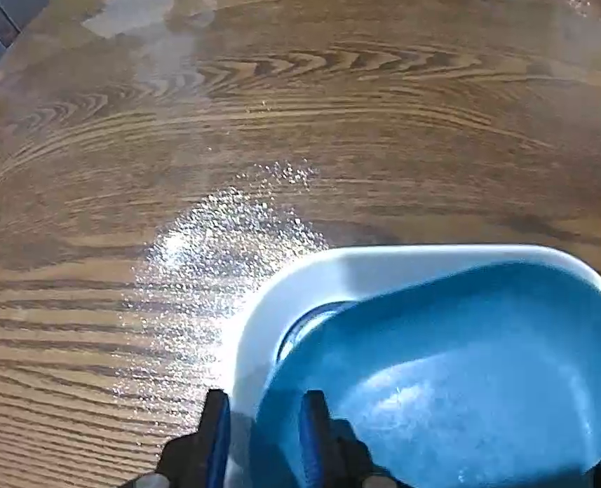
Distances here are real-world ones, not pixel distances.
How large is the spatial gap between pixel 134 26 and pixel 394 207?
0.852ft

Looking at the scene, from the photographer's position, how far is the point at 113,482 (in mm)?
146

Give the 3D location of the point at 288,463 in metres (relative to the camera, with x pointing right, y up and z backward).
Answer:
(-0.003, -0.065, -0.116)

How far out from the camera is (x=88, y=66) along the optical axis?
281 mm

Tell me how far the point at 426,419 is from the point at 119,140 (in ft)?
0.71

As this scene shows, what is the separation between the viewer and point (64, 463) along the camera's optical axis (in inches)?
5.94

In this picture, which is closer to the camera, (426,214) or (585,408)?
(585,408)

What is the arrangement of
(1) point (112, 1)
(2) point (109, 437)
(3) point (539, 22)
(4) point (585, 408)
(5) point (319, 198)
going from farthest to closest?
(1) point (112, 1), (3) point (539, 22), (5) point (319, 198), (2) point (109, 437), (4) point (585, 408)

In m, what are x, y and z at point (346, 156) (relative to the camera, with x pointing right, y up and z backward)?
(0.022, 0.042, -0.203)

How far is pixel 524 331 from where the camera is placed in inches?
4.99

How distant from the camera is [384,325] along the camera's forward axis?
0.428 feet

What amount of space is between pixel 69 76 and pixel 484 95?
28.8 centimetres

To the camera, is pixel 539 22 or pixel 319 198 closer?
pixel 319 198

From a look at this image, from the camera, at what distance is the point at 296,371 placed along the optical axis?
4.93 inches

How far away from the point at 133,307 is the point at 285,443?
0.10 m

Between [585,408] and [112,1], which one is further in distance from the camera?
[112,1]

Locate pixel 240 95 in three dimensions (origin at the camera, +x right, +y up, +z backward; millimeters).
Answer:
(-33, 85, -233)

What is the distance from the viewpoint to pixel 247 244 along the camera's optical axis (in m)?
0.19

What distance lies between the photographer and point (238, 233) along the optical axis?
0.19 metres

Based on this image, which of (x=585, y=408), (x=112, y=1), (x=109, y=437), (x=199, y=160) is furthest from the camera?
(x=112, y=1)

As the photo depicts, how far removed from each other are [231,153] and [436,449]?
16.4 cm

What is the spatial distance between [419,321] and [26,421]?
180 mm

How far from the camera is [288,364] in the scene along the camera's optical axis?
0.12 m
